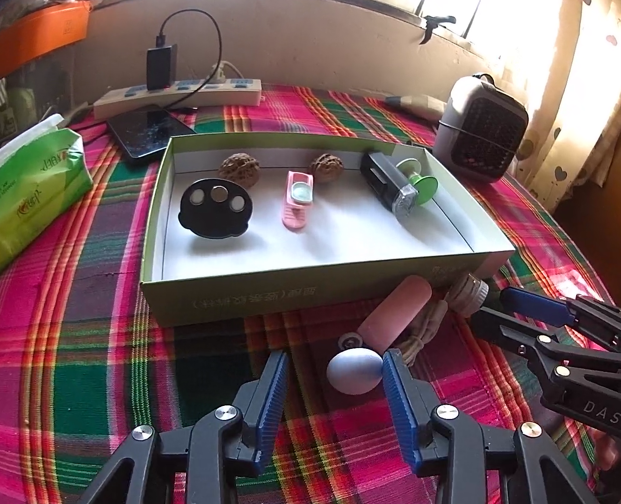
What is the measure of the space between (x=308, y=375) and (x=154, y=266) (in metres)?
0.095

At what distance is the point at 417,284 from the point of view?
148mm

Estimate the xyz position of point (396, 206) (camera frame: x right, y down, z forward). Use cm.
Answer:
(6.8, -3.7, 22.0)

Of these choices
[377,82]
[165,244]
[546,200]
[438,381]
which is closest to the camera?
[438,381]

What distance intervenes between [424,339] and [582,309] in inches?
4.67

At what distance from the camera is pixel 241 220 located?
17.4 cm

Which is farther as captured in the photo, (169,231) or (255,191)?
(255,191)

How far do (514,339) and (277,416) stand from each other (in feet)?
0.402

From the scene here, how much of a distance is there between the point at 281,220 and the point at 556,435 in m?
0.251

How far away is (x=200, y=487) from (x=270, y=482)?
0.063m

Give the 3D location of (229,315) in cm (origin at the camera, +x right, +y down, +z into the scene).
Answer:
(-4.1, 3.1, 13.7)

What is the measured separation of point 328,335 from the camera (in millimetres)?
145

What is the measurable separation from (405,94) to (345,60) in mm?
164

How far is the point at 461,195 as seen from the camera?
0.230 m

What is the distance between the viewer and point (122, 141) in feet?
0.774

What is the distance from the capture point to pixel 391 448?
0.107 m

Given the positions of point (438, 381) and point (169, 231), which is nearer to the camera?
point (438, 381)

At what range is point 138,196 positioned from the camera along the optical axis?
0.643 feet

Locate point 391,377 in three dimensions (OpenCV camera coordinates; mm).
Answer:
(29, 46, 95)

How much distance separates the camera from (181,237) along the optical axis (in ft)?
0.563

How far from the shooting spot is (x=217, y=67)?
0.318 meters

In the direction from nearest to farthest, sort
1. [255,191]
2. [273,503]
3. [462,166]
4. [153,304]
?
[273,503]
[153,304]
[255,191]
[462,166]
